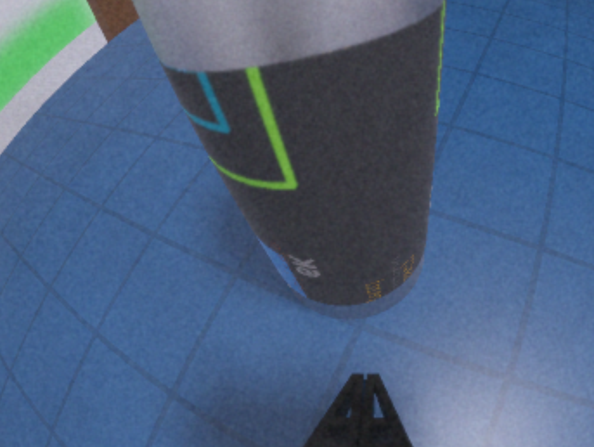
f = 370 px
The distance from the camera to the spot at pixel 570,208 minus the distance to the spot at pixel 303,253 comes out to 4.0 centimeters.
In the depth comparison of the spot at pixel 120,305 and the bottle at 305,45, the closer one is the bottle at 305,45.
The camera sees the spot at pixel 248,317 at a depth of 14.8 centimeters.
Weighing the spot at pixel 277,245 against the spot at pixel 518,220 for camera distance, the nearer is the spot at pixel 277,245.
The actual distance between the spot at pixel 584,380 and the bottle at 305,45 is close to 14.1 centimeters.
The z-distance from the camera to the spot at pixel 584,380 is 9.6 centimeters.
